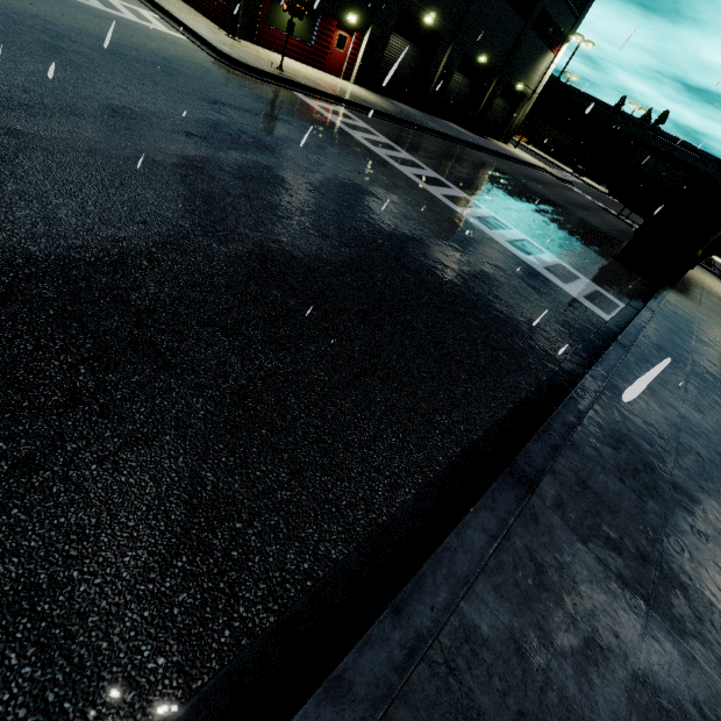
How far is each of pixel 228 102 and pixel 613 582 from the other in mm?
12794

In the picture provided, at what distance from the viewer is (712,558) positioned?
4.11 metres

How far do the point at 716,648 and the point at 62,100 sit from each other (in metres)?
11.1

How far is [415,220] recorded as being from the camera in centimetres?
943

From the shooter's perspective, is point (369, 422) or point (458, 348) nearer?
point (369, 422)

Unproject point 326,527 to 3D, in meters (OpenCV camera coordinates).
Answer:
(-0.27, 1.31, 2.90)

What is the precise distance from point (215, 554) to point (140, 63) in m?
12.3

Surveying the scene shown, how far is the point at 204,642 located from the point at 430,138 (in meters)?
24.6

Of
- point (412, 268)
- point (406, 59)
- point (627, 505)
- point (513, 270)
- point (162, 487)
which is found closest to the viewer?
point (162, 487)

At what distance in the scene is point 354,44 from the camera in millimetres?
21730

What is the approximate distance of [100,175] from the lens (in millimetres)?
5155

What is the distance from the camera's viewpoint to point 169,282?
4171mm

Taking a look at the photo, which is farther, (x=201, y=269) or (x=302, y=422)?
(x=201, y=269)

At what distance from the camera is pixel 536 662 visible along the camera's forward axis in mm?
2551

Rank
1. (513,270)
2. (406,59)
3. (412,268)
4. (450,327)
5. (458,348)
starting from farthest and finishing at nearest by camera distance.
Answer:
(406,59)
(513,270)
(412,268)
(450,327)
(458,348)

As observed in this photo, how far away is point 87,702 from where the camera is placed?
1.81 m

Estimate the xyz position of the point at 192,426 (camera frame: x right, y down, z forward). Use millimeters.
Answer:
(-1387, 542, 3055)

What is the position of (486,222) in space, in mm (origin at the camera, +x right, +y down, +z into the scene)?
(4148, -4540, 12310)

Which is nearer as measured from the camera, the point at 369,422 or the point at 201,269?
the point at 369,422

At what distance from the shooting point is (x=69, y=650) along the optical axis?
1.90 metres

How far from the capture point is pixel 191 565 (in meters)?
2.37

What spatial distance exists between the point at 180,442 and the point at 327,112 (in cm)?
1594

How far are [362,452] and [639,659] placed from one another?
8.70ft
